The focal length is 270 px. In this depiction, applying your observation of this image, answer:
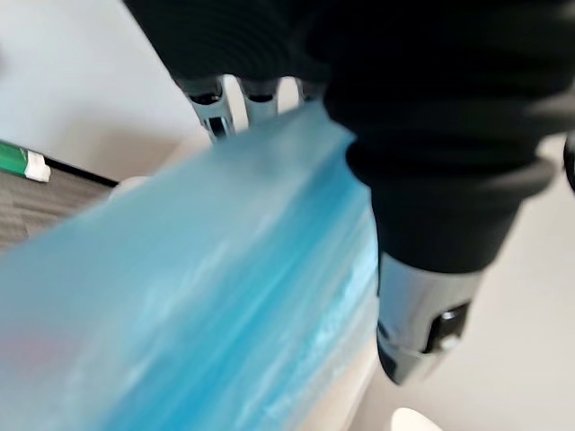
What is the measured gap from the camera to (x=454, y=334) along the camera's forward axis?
80 millimetres

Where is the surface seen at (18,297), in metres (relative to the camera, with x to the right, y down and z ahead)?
(-0.110, 0.029, 0.107)

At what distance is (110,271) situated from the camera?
116 mm

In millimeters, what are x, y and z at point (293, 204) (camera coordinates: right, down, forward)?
(-1, -9, 130)

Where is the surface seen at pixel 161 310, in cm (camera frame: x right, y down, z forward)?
(-5.8, 3.7, 11.7)

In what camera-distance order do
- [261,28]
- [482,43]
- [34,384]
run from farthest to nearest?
[34,384]
[261,28]
[482,43]

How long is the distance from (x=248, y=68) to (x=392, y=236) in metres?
0.059

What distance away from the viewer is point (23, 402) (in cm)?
10.3

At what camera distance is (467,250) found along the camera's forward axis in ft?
0.197

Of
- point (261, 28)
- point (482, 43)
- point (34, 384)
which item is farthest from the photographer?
point (34, 384)

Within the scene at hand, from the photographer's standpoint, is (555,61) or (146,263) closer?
(555,61)

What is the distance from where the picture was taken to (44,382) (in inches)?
4.14

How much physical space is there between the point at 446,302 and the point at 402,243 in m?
0.022

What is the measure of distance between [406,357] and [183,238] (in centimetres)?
10.0

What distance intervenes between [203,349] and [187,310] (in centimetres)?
2.4

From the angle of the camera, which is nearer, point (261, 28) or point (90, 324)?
point (261, 28)

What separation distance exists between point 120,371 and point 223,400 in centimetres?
5.9

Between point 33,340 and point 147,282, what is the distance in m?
0.046

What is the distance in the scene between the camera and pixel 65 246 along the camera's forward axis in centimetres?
11.4

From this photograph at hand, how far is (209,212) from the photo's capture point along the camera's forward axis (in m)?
0.127

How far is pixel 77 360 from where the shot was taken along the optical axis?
0.108m

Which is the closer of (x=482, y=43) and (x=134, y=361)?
(x=482, y=43)

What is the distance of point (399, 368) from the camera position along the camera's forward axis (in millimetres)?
91
